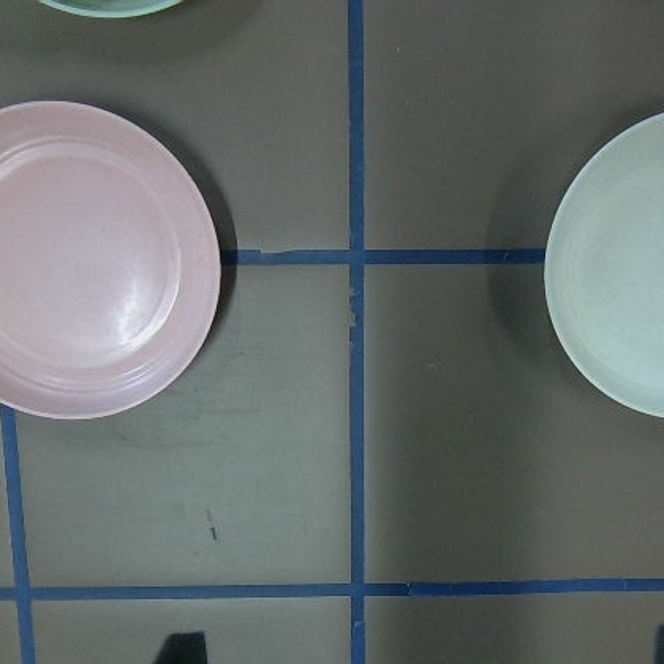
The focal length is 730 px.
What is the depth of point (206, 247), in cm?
48.1
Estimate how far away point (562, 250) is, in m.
0.484
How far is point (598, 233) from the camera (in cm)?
48.9
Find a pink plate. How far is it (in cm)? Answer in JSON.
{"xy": [62, 256], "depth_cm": 48.8}
